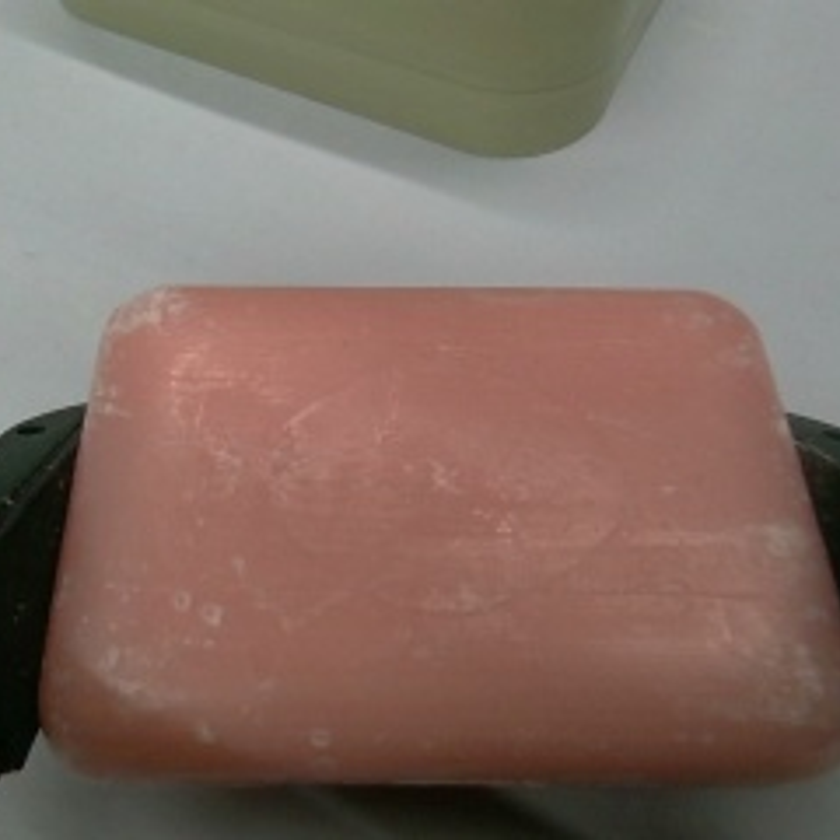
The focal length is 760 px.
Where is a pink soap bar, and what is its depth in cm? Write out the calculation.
Pixel: (446, 554)
Edges: (69, 532), (818, 538)
Apparent size = sqrt((818 - 69)^2 + (538 - 532)^2) = 749 px
Real size: about 7.1 cm
Distance = focal length * real size / apparent size = 760 * 7.1 / 749 = 7.2 cm
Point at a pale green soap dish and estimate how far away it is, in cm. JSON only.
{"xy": [488, 75], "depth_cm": 12.6}
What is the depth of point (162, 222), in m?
0.135
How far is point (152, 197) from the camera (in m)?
0.137
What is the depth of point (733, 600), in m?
0.067
